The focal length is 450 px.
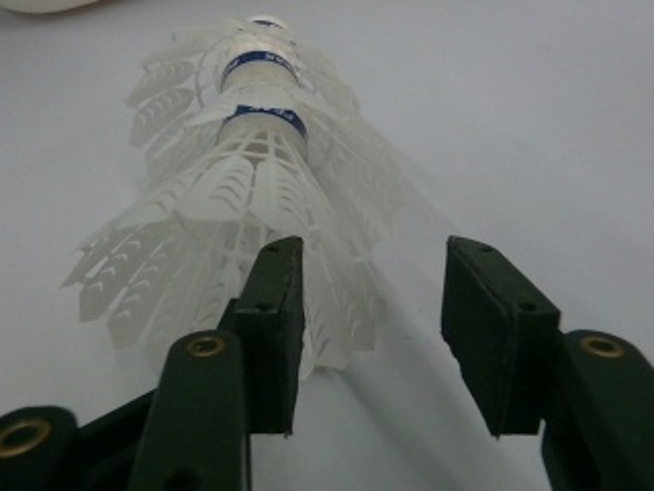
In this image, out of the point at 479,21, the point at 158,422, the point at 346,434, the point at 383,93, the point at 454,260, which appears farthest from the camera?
the point at 479,21

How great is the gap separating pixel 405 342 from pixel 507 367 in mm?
55

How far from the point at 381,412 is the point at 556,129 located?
0.434 feet

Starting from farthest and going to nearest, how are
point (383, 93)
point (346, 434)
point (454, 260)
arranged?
point (383, 93), point (346, 434), point (454, 260)

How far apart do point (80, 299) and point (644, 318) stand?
167 millimetres

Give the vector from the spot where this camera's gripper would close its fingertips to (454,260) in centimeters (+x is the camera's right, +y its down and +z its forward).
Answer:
(1.5, -0.3, -2.1)

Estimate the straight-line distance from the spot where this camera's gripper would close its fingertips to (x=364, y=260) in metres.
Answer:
0.02

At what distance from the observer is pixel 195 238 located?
92 mm

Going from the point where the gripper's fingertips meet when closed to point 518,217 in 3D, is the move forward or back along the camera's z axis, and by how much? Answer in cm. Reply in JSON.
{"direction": "forward", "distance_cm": 3.8}

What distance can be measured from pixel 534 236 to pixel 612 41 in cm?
13.1

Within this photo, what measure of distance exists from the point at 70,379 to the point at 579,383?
11.7 cm

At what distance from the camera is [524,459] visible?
0.363ft

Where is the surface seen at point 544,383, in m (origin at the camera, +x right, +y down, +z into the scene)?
(0.035, 0.022, 0.071)

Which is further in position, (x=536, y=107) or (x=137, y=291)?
(x=536, y=107)

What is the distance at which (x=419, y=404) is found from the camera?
117 mm

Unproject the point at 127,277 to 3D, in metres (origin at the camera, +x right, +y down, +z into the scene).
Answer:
(-0.041, 0.006, 0.092)

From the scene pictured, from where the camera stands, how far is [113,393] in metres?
0.12

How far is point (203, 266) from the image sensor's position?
9.4 cm

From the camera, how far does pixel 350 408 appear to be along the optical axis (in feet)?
0.38

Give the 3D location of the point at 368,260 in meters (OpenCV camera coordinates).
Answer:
(0.013, 0.005, 0.137)

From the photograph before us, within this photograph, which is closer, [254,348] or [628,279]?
[254,348]

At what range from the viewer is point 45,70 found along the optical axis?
178 millimetres

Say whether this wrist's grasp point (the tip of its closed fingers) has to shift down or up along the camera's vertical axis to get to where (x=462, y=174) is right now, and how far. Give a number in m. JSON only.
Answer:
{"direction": "up", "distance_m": 0.032}

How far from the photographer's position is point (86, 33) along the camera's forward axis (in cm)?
19.0

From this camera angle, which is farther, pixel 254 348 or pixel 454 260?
pixel 454 260

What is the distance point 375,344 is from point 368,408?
1.7cm

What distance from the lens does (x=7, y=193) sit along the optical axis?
0.15 m
